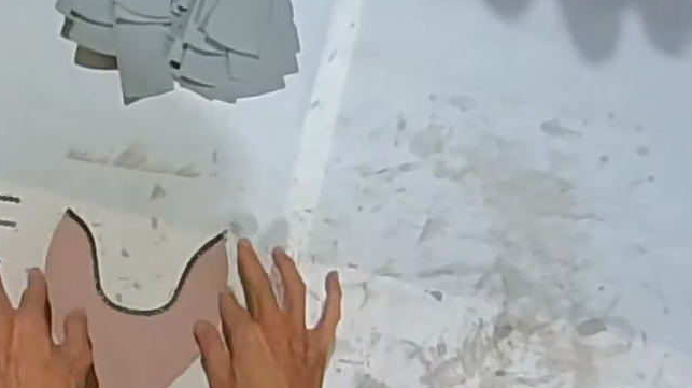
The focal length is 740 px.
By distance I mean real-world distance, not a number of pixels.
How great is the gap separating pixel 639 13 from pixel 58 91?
59.0 cm

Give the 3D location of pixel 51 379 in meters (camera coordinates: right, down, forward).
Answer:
(-0.222, 0.140, 0.525)

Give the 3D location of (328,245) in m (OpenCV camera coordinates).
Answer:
(-0.018, 0.050, 0.701)

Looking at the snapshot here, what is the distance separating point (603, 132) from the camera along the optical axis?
78.2 cm

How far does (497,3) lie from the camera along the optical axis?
77.8cm

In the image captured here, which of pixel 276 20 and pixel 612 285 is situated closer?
pixel 276 20

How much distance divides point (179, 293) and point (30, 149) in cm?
19.0

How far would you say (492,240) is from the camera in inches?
29.19

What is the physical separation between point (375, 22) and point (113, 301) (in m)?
0.367

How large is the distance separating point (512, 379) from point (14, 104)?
1.751ft

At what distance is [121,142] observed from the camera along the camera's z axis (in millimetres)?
670

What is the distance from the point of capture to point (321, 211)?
706mm

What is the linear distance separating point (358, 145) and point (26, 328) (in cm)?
35.1

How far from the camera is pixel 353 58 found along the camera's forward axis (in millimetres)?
735

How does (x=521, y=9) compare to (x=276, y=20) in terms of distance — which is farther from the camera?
(x=521, y=9)

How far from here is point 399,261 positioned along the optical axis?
0.716 m

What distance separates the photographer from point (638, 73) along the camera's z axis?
31.21 inches

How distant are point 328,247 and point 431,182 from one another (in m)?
0.120

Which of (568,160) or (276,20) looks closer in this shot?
(276,20)

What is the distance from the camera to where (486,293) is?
730mm

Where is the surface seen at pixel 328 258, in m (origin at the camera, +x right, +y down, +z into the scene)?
(-0.018, 0.062, 0.699)
